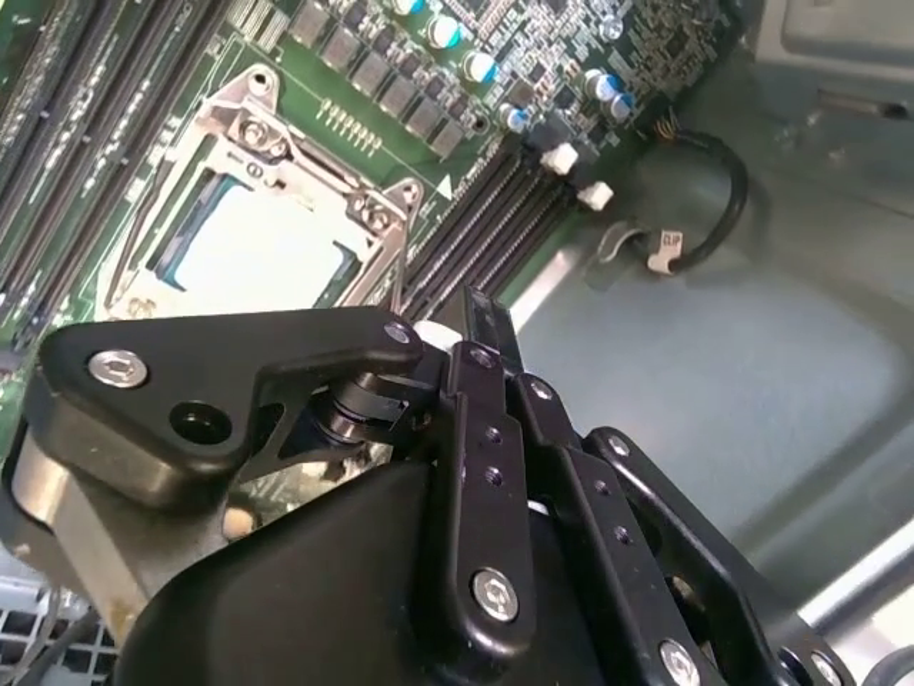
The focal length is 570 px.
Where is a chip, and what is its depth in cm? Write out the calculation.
Location: (402, 92)
Opposite edges: (387, 110), (408, 81)
Span in the image = √((408 - 387)² + (110 - 81)²) = 36 px
Real span ≈ 1.0 cm
Distance = focal length · real span / span in the image = 570 · 1.0 / 36 = 15.8 cm
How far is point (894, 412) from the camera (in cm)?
11.7
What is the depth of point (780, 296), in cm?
14.8
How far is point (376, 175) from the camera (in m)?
0.18
